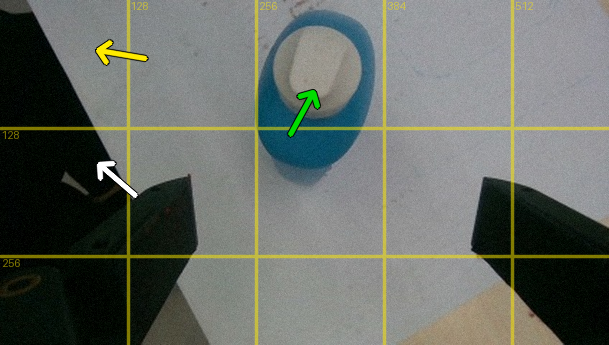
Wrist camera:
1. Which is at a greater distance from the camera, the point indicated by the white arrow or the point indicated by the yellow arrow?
point indicated by the white arrow
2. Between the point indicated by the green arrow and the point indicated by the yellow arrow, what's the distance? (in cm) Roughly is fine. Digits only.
31
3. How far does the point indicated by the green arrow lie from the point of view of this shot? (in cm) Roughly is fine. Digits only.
11
